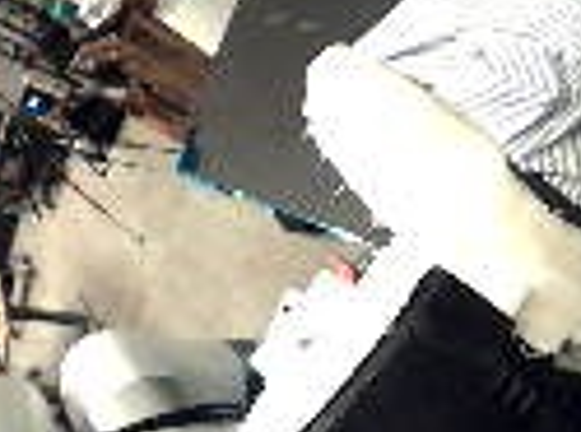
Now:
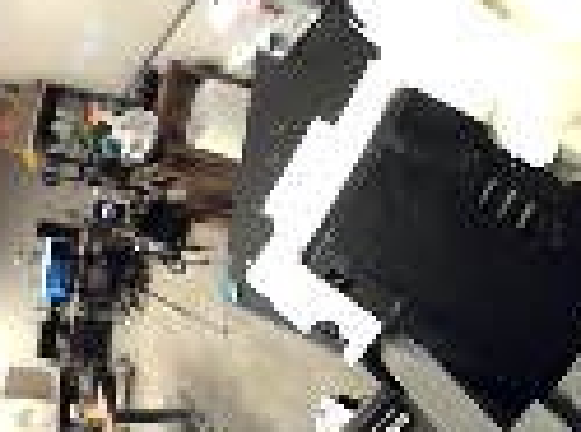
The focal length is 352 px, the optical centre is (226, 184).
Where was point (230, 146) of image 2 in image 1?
[204, 36]
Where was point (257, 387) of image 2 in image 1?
[165, 299]
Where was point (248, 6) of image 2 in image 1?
out of view
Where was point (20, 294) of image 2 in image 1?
out of view
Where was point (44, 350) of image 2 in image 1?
out of view
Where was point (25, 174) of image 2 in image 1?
out of view
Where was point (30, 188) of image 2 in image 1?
out of view
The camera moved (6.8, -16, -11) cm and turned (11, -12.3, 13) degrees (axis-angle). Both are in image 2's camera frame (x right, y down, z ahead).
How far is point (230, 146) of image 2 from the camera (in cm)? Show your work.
Match in image 1: (204, 36)
Lens distortion: too large to triangulate
Depth by eye: about 139.7 cm
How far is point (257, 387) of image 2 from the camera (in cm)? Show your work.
Match in image 1: (165, 299)
Lens distortion: too large to triangulate
Depth by eye: about 189.1 cm
